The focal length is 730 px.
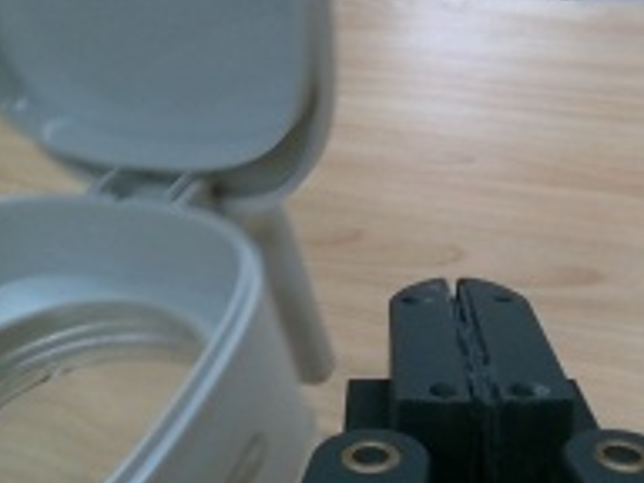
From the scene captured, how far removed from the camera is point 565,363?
0.213 meters

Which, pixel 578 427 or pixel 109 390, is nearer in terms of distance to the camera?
pixel 578 427

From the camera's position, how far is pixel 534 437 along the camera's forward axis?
0.249 feet

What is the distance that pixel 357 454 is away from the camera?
0.238 feet

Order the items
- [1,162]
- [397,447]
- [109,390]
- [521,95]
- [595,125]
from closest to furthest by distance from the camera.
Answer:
[397,447] < [109,390] < [595,125] < [521,95] < [1,162]

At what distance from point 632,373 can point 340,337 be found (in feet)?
0.304

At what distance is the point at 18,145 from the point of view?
0.405 metres

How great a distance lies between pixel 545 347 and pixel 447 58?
335mm

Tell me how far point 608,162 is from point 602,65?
9.2 centimetres

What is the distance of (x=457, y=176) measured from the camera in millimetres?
305

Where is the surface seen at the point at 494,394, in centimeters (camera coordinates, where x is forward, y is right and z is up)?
(7.8, 1.9, -1.7)

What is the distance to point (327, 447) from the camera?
0.238 ft

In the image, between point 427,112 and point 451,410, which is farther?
point 427,112

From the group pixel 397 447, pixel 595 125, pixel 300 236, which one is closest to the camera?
pixel 397 447

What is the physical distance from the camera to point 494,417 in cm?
7.6

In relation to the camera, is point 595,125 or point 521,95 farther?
point 521,95

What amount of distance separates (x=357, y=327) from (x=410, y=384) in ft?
0.533

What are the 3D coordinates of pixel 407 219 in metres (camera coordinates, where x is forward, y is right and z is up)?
(0.287, 0.034, 0.008)

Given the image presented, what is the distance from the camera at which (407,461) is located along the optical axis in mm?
70

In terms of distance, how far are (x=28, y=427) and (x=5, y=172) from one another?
184 mm

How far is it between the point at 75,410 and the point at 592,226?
0.190 metres

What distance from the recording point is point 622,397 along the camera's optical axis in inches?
7.83

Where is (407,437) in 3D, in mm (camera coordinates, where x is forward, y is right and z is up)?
(74, 9, -20)
